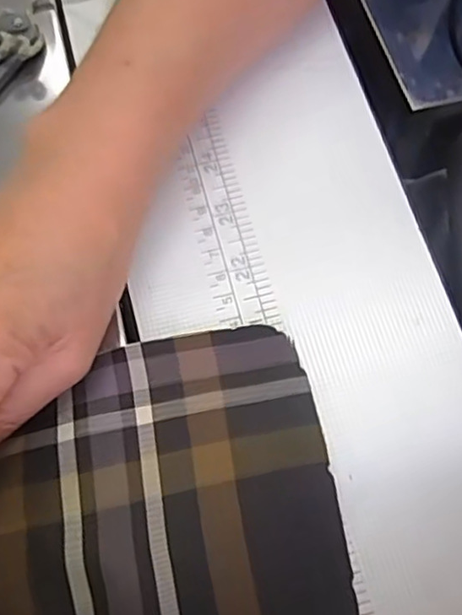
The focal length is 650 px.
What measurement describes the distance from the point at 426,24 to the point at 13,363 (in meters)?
0.627

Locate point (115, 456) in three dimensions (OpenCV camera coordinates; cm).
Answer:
(-4.0, 5.2, 22.4)

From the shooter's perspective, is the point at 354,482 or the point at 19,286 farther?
the point at 354,482

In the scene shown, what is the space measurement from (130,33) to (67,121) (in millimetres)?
40

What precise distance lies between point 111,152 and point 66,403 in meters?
0.088

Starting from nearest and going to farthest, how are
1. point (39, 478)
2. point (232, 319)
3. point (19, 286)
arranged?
point (19, 286), point (39, 478), point (232, 319)

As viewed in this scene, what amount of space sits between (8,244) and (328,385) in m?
0.118

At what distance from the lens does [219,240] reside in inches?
10.27

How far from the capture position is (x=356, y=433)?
22.8cm

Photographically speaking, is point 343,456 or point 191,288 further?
point 191,288

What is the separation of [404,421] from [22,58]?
21.5 cm

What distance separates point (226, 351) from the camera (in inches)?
9.47

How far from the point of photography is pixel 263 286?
0.252 m

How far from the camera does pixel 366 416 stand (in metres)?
0.230

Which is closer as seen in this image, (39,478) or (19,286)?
(19,286)

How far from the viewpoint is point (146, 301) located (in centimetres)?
24.8

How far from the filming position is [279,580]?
211 millimetres

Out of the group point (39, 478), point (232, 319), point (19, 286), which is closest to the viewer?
point (19, 286)

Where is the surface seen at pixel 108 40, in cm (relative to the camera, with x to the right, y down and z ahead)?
(-4.5, -9.8, 24.4)

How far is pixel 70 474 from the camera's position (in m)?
0.219

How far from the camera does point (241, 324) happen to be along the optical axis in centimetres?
24.6

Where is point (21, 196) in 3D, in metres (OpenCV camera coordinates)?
(-0.068, -0.036, 0.217)
